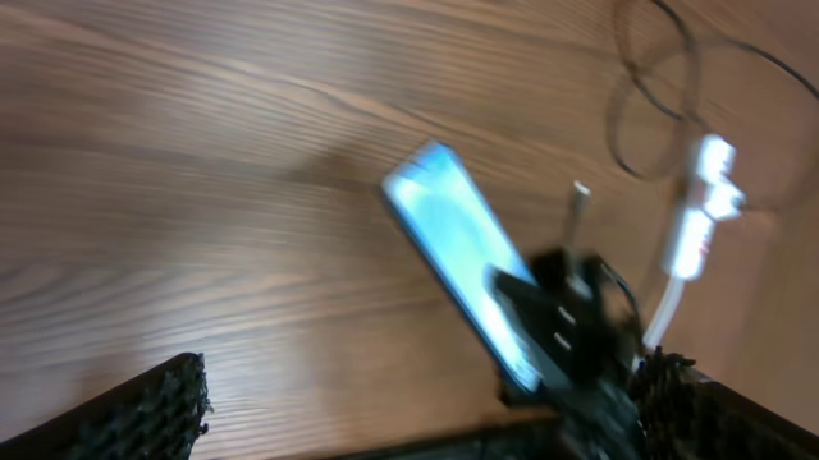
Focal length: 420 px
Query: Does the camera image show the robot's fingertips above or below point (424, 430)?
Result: Above.
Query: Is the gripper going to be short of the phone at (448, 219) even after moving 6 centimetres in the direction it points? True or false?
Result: True.
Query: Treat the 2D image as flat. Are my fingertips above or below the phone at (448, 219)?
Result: Below.
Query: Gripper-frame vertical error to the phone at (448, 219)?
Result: Down 3.2 centimetres.
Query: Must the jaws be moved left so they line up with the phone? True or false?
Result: False.
